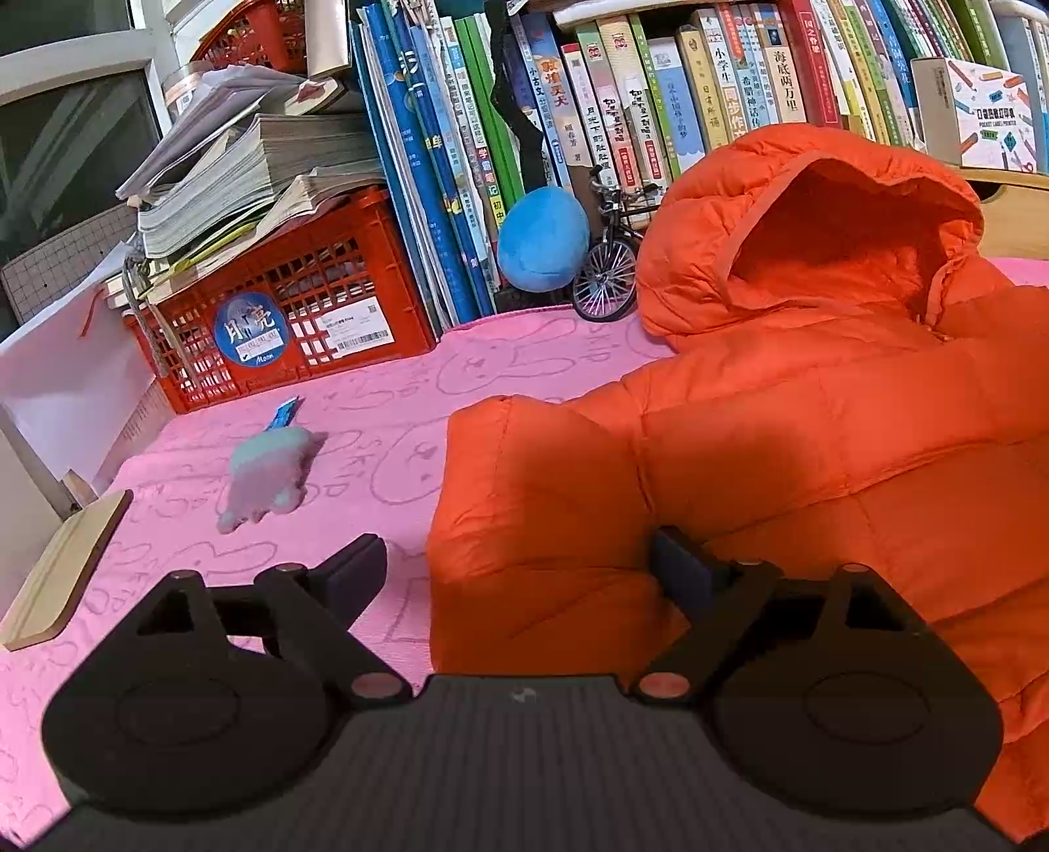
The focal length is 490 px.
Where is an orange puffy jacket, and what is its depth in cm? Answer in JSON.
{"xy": [850, 400], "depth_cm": 12.9}
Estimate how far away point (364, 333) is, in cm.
39.1
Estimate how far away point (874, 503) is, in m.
0.112
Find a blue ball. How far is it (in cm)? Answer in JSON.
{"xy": [544, 234], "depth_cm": 31.2}
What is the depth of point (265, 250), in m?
0.353
